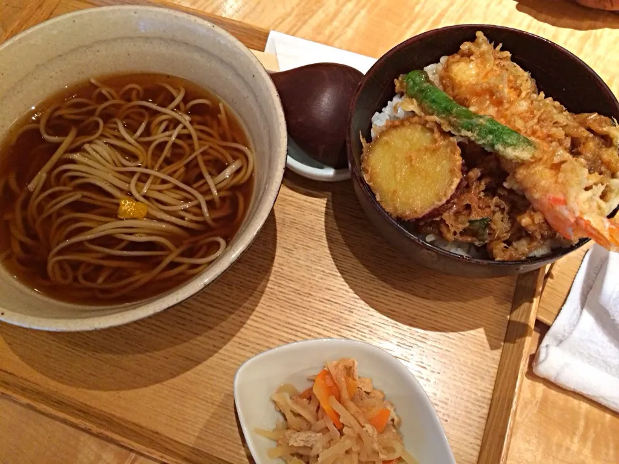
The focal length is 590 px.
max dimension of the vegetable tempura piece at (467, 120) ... 7.3 cm
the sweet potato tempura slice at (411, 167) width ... 5.1 cm
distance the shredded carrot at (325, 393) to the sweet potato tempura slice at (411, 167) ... 12.2 cm
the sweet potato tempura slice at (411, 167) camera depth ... 29.8 cm
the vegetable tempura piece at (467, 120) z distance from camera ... 28.8 cm
